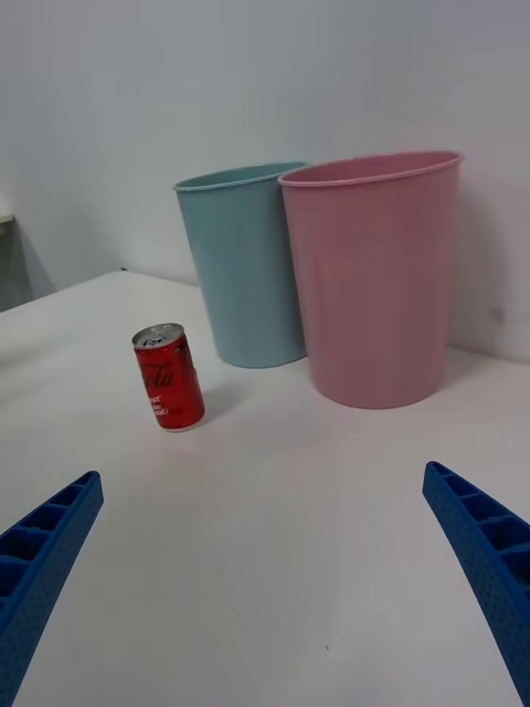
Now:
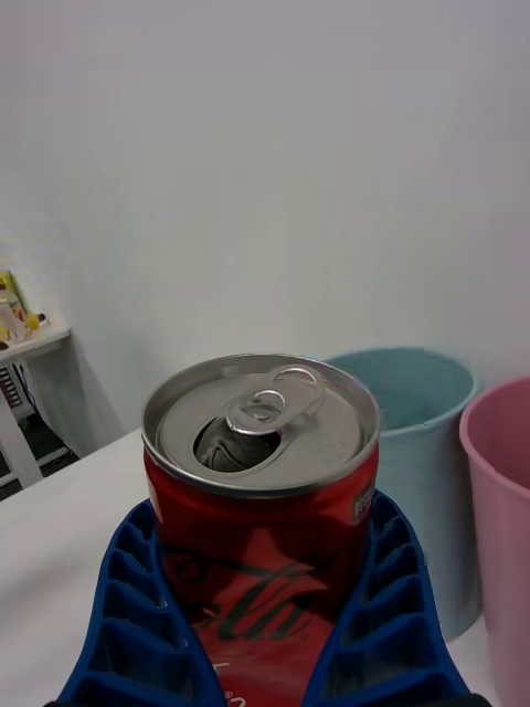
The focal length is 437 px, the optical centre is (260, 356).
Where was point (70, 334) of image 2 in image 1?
[13, 220]
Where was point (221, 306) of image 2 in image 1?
[148, 161]
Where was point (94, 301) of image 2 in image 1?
[36, 177]
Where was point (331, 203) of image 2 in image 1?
[226, 48]
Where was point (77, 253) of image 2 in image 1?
[17, 126]
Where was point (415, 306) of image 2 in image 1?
[284, 133]
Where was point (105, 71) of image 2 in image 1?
out of view
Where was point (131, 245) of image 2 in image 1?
[69, 110]
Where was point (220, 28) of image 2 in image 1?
out of view
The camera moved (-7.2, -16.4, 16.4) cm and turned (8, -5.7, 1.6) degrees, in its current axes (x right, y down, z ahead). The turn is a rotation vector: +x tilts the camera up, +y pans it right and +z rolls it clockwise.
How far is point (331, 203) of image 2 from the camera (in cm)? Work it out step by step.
Same point in image 1: (226, 48)
Lens distortion: too large to triangulate
Depth ≈ 46.1 cm
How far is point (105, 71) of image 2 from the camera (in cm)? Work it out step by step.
Same point in image 1: out of view, so can't triangulate
Depth ≈ 69.5 cm
